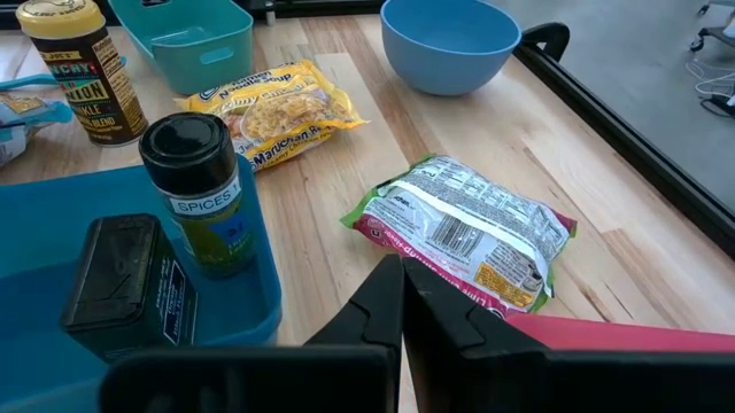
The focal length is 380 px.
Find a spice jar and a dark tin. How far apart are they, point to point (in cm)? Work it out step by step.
Spice jar: at (207, 196), depth: about 19.7 cm
Dark tin: at (121, 281), depth: about 16.1 cm
Gap across the image: about 4.4 cm
Depth gap = 19.7 - 16.1 = 3.6 cm
Straight-line distance = sqrt(gap across the image^2 + depth gap^2) = sqrt(4.4^2 + 3.6^2) = 5.7 cm
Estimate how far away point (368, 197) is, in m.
0.278
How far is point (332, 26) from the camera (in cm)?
51.4
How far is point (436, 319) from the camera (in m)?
0.068
